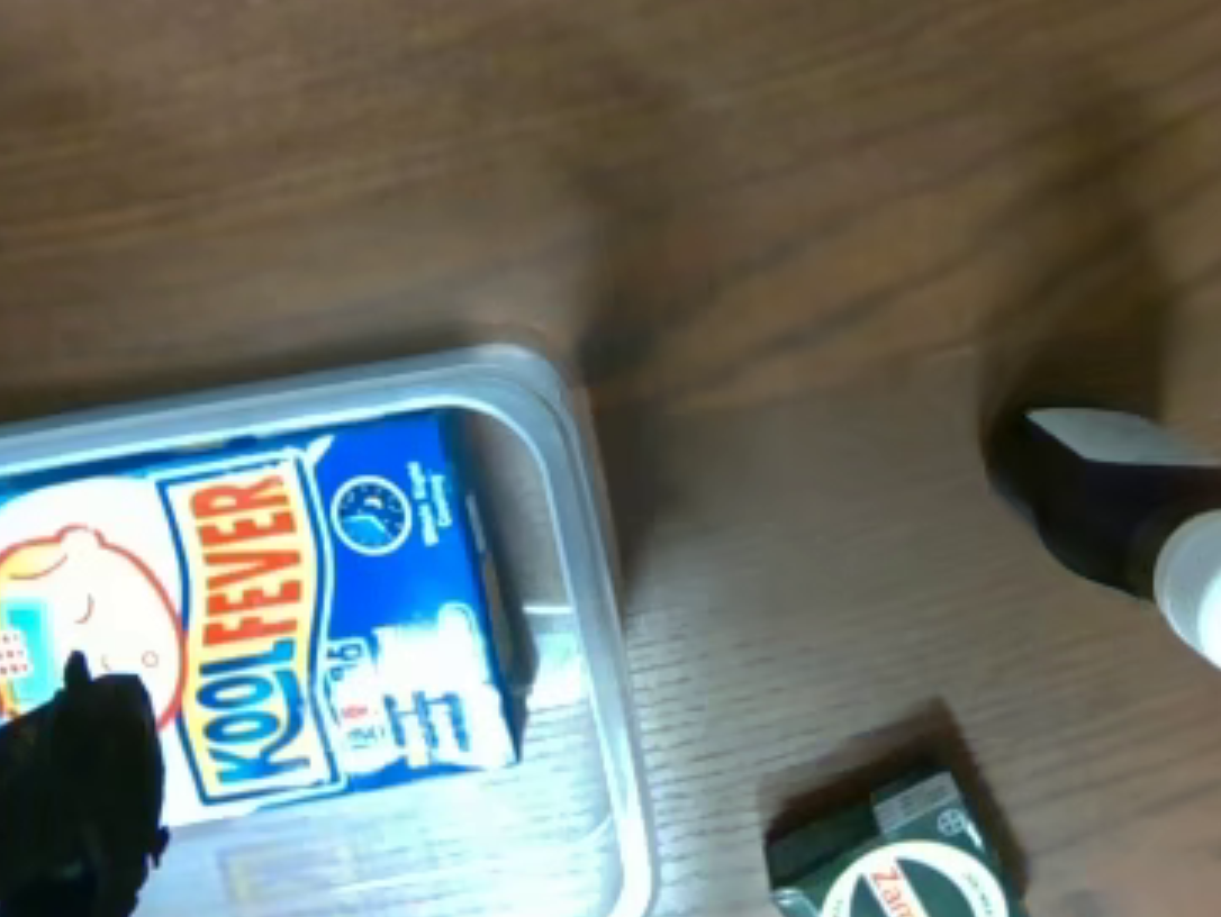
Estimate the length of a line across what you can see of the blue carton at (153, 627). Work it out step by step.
Real span ≈ 10.3 cm
Edge pixels: (125, 462), (186, 821)
Span in the image = √((186 − 125)² + (821 − 462)²) = 364 px
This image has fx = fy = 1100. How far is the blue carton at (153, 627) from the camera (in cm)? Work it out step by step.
Distance = focal length × real span / span in the image = 1100 × 10.3 / 364 = 31.1 cm
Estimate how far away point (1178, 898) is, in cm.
35.1
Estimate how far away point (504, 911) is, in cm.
34.7
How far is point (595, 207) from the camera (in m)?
0.306
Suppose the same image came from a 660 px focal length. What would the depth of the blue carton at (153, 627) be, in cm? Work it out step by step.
Distance = focal length × real span / span in the image = 660 × 10.3 / 364 = 18.7 cm
